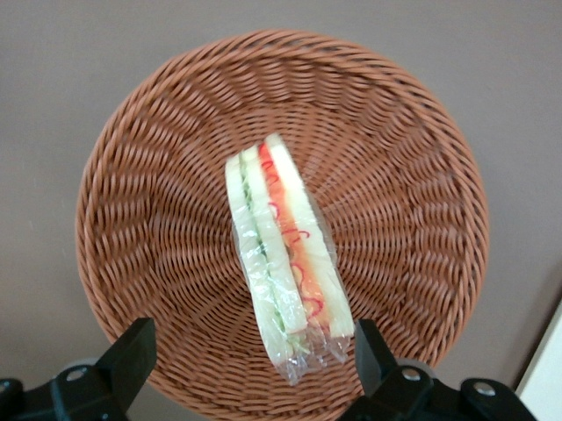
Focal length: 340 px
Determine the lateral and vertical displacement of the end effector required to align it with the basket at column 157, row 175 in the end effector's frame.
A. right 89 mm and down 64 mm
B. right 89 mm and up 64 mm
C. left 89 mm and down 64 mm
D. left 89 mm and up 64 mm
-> D
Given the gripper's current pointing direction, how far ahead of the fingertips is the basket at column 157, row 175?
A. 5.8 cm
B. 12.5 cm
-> B
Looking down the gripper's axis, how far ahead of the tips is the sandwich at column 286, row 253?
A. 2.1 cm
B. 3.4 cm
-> B
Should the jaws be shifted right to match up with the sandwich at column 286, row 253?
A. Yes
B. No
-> A
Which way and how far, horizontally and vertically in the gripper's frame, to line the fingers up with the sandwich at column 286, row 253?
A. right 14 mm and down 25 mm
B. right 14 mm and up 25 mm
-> B
